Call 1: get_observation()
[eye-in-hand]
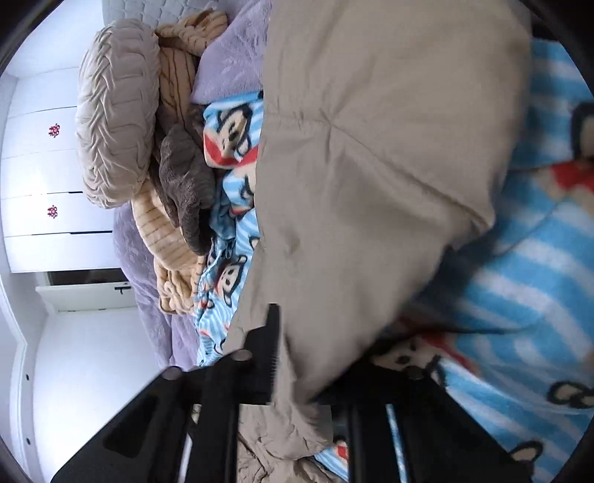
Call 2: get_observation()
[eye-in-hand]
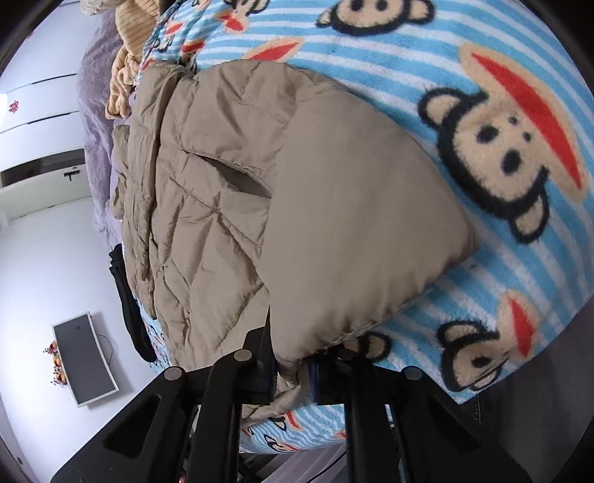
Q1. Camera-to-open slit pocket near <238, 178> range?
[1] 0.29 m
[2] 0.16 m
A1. 2

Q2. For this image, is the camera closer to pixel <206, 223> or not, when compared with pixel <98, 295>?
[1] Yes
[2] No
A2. 1

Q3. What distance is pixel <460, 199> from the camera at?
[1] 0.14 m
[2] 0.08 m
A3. 2

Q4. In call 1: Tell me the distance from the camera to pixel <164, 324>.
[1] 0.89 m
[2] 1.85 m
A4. 1

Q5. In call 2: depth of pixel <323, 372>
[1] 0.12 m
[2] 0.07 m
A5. 2

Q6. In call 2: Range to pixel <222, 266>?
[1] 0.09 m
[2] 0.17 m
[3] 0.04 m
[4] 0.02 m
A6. 2

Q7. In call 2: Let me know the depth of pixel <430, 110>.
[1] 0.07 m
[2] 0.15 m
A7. 1

